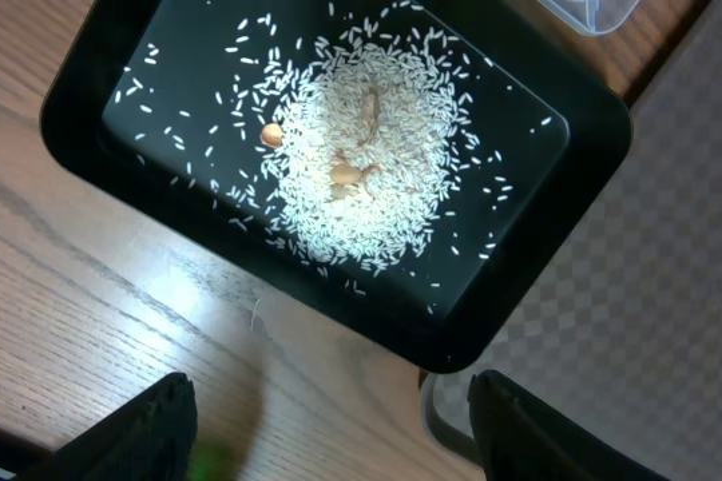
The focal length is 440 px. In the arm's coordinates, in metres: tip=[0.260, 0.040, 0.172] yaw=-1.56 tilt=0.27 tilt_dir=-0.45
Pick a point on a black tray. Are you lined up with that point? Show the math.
Black tray: pixel (564, 154)
Going straight down, the gripper lands at: (292, 233)
Gap right in the picture ≈ 0.174 m
Gap up in the picture ≈ 0.050 m
Picture right, in the arm's axes = (cos(yaw), sin(yaw)) = (cos(-1.56), sin(-1.56)) = (0.011, -1.000)
Picture up, in the arm's axes = (-sin(yaw), cos(yaw)) = (1.000, 0.011)
Move = gap right × picture right + gap up × picture up = 0.174 × (0.011, -1.000) + 0.050 × (1.000, 0.011) = (0.052, -0.173) m
Goal = tip + move = (0.260, 0.040) + (0.052, -0.173) = (0.312, -0.133) m
Distance to move = √(0.052² + (-0.173)²) = 0.181 m
Lined up (within 0.02 m)? 0.181 ≥ 0.02, so no
